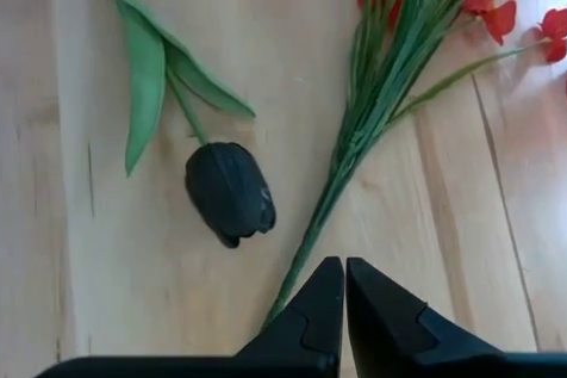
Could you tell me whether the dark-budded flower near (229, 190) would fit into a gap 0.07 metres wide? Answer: yes
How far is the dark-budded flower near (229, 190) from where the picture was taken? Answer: 160 millimetres
